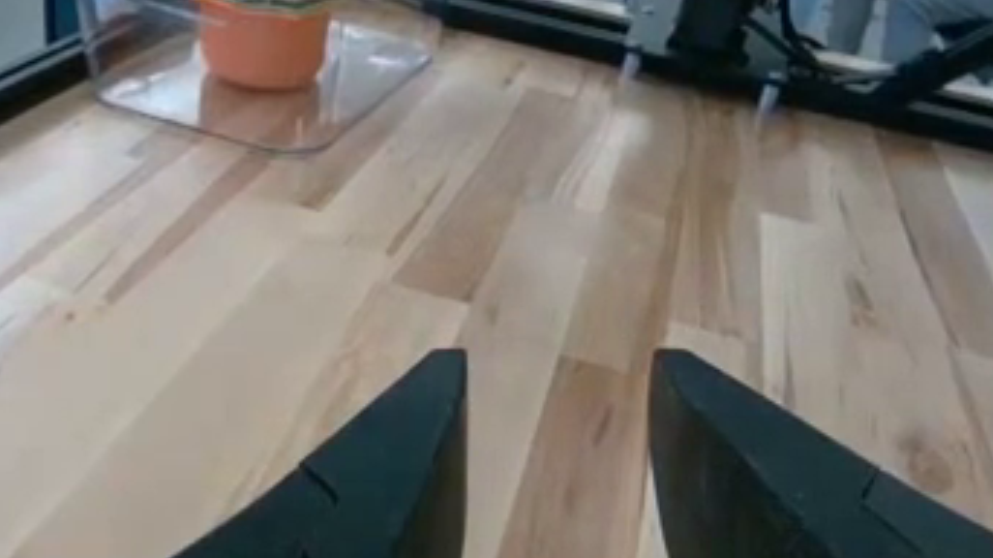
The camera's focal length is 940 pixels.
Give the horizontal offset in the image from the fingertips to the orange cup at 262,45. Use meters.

0.13 meters left.

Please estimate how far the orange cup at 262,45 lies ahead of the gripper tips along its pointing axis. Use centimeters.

Roughly 42 centimeters.

